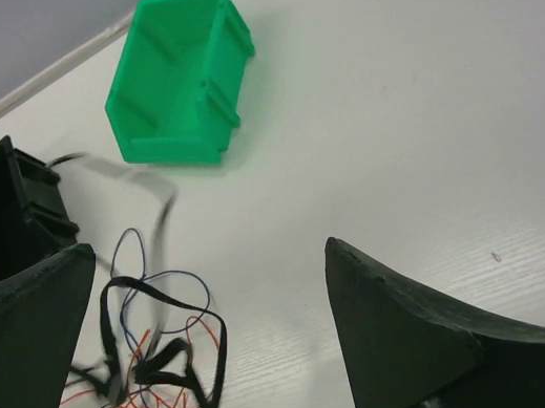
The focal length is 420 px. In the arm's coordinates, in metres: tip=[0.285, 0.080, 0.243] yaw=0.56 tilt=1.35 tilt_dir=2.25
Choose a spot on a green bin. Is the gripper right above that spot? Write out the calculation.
Green bin: pixel (189, 48)
Where the gripper would land: (349, 328)
Error right in the image ≈ -0.141 m
Error up in the image ≈ 0.335 m
Image right, in the arm's axes = (cos(yaw), sin(yaw)) = (cos(0.56), sin(0.56)) = (0.847, 0.531)
Image up, in the arm's axes = (-sin(yaw), cos(yaw)) = (-0.531, 0.847)
Move = error right × image right + error up × image up = -0.141 × (0.847, 0.531) + 0.335 × (-0.531, 0.847) = (-0.297, 0.209) m
New position = tip + move = (0.285, 0.080) + (-0.297, 0.209) = (-0.012, 0.289) m
Distance to move = √((-0.297)² + 0.209²) = 0.363 m
Lined up (within 0.02 m)? 0.363 ≥ 0.02, so no
